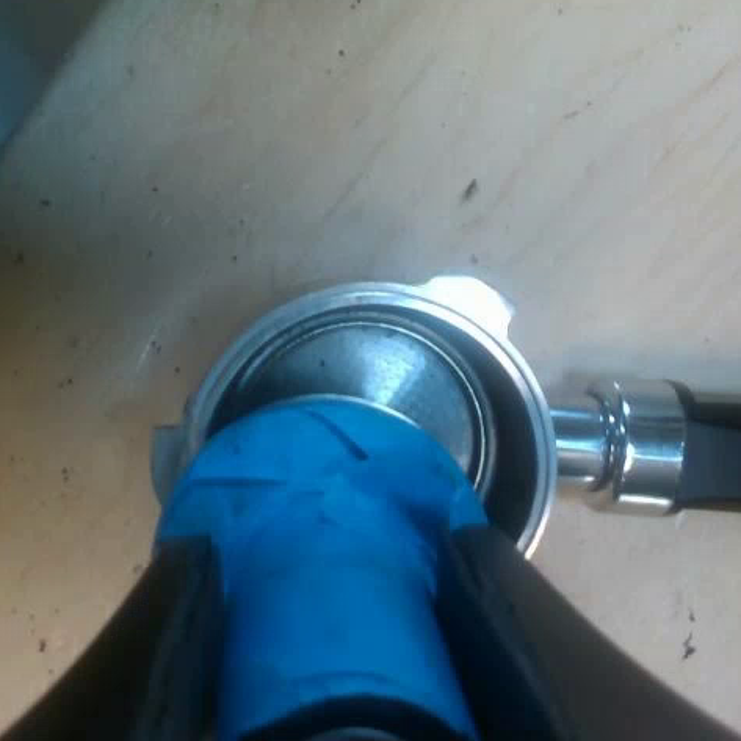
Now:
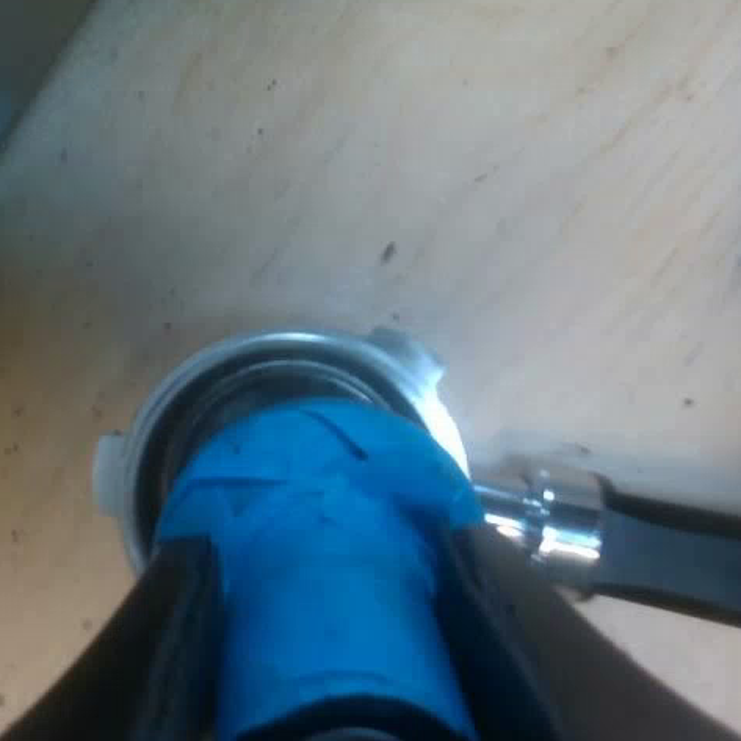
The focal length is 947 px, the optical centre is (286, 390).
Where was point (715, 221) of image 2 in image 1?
out of view
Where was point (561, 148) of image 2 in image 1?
[657, 87]
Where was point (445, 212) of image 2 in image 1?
[532, 149]
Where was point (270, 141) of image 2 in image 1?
[350, 65]
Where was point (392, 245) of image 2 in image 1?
[474, 182]
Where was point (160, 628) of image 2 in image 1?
on the gripper
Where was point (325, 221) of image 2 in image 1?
[404, 154]
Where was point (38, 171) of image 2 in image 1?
[103, 86]
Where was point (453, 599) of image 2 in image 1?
on the gripper
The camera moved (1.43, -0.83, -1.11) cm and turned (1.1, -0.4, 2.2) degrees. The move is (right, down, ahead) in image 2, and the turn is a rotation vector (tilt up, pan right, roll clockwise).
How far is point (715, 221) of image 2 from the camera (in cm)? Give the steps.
In image 1: out of view, so can't triangulate
Depth: about 20.5 cm
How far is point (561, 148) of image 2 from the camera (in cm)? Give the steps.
In image 1: (657, 87)
Lens distortion: small
Without the rotation = (657, 87) rotated by (-1.1, 0.4, -2.2) degrees = (651, 92)
Disparity in x = 651 - 561 = 90 px
Pixels from centre = 651 - 286 = 365 px
Depth = (focal length * move right - pixels from centre * move ahead) / disparity = (947 * 1.43 - 365 * (-1.11)) / 90 = (1354.21 - (-405.15)) / 90 = 1759.36 / 90 = 19.5 cm
